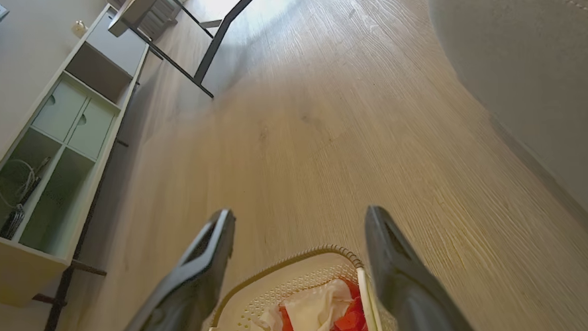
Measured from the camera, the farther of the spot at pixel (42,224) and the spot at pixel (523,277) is the spot at pixel (42,224).
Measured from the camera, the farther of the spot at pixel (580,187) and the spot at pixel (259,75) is the spot at pixel (259,75).
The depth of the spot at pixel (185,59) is 2.11m.
